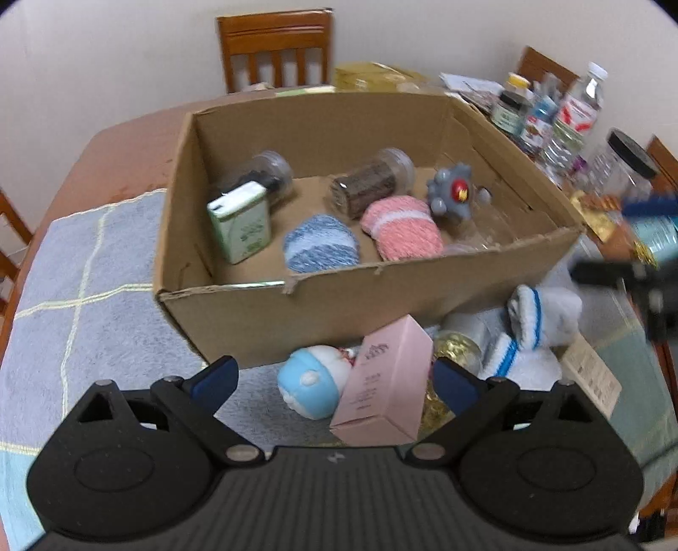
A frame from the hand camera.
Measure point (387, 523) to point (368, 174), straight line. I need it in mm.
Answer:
About 294 millimetres.
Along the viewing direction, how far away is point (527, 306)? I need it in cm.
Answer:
Roughly 20 centimetres.
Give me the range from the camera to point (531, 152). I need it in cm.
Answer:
I'd estimate 44 centimetres.
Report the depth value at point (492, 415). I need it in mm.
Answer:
Roughly 73 millimetres from the viewpoint.
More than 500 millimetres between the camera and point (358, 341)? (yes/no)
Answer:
No.
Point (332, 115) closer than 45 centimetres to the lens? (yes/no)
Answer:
Yes.
